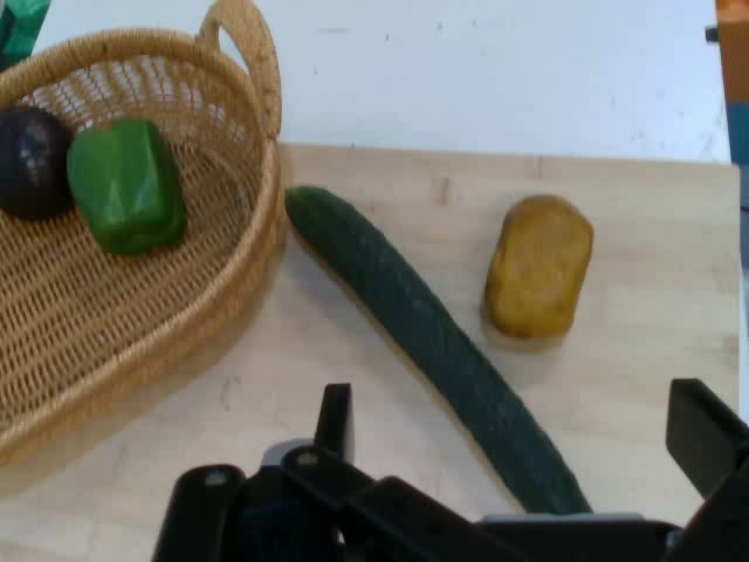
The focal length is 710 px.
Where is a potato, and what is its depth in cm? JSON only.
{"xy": [540, 267], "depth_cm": 41.2}
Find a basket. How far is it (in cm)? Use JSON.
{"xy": [174, 340], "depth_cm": 42.9}
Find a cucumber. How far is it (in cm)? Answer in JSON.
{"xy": [433, 340], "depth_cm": 42.0}
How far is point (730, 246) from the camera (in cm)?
45.4
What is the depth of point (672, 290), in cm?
44.8
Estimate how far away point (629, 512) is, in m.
0.400
